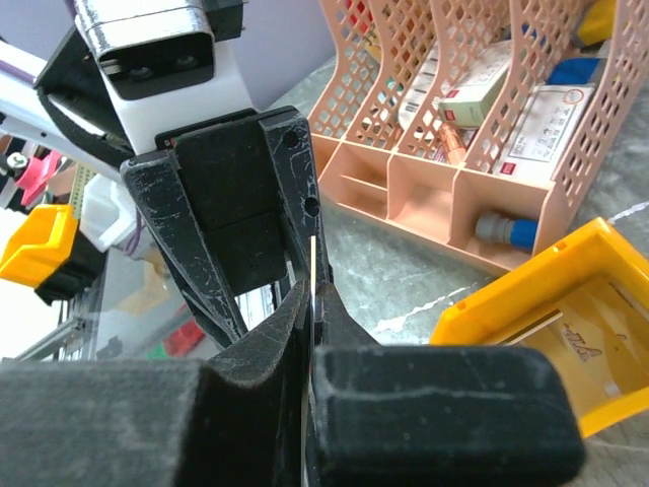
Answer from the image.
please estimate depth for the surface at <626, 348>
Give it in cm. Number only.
30.4
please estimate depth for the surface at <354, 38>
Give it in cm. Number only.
53.3
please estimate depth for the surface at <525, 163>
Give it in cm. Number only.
38.4
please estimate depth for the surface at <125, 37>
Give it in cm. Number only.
13.4
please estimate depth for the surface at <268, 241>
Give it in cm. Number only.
21.6
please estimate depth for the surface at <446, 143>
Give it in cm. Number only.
44.1
